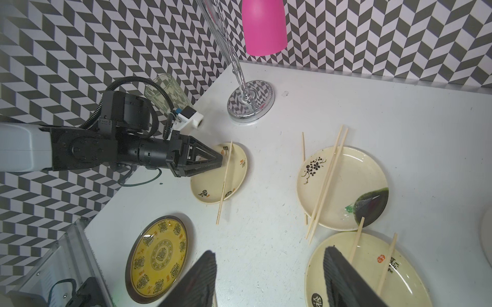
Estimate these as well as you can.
Up/down (gripper camera) from the gripper's centerline to the cream plate seen at <403, 291>:
down
the cream plate seen at <403, 291> left/right of gripper:
right
the bare chopstick seen at <231, 140> sideways correction:
left 72 millimetres
approach-axis distance from fingertips to the cream plate seen at <403, 291>:
71 millimetres
